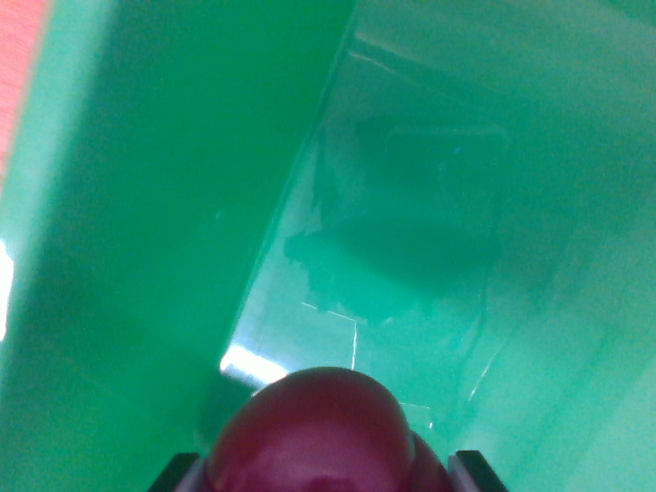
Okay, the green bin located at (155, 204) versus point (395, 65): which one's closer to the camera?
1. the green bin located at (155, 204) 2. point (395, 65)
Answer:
1.
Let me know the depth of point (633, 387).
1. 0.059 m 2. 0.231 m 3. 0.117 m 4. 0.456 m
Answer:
2.
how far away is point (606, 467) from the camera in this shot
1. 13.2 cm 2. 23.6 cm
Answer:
2.
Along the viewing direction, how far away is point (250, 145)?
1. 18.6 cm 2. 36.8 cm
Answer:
1.
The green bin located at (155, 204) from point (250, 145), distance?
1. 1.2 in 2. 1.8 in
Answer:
2.
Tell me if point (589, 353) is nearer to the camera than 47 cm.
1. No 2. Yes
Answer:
2.
